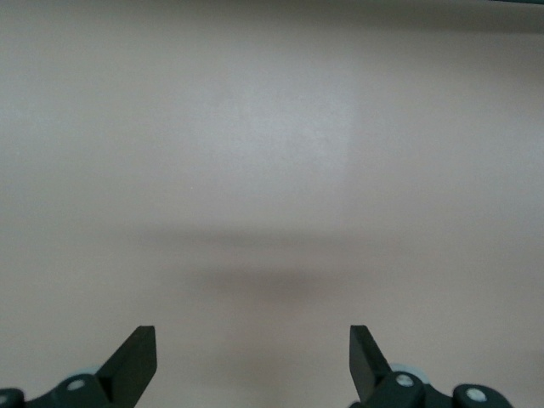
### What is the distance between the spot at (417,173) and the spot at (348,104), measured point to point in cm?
Approx. 17.1cm.

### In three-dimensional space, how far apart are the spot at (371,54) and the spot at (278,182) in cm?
Approx. 26.5cm.

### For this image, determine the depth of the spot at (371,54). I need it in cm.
Approx. 54.9cm.

